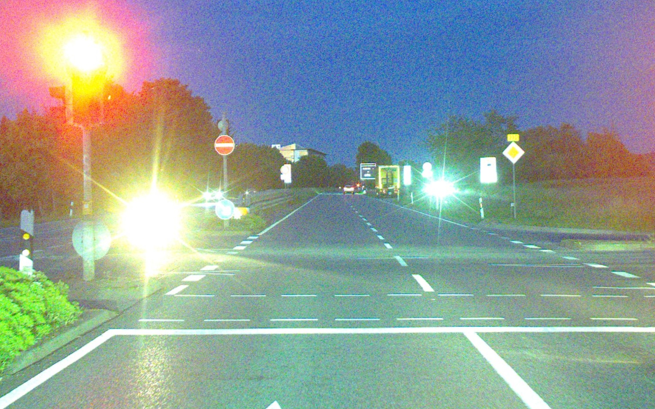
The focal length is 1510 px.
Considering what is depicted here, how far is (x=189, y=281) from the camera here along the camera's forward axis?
2337cm

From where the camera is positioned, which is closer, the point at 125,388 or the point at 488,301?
the point at 125,388

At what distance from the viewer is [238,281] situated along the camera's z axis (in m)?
23.4

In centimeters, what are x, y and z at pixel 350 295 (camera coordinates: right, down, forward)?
(31, 122, 2033)

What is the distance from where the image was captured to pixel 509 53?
56053 mm

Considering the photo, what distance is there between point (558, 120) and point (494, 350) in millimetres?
43235

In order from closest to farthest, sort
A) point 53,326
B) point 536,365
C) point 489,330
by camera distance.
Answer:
point 536,365 → point 53,326 → point 489,330

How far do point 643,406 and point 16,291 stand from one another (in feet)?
20.6

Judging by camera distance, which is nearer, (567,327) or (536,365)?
(536,365)

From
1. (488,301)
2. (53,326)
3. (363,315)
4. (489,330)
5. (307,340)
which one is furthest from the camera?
(488,301)

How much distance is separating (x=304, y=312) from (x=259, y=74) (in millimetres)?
28389

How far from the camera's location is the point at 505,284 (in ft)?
74.5

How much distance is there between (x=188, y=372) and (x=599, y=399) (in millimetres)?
3332

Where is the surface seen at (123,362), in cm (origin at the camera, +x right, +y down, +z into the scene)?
(-171, 132, 1269)

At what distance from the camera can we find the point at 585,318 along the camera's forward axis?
16954mm

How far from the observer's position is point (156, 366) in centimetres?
1231

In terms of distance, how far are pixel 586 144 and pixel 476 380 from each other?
4502 cm

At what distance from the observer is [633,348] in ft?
45.4

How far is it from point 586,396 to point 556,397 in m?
0.24

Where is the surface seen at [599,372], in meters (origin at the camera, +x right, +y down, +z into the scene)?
(2.20, 1.34, 12.14)

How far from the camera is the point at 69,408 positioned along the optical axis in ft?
33.3

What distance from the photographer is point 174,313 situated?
57.1 feet

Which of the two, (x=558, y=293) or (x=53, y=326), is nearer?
(x=53, y=326)
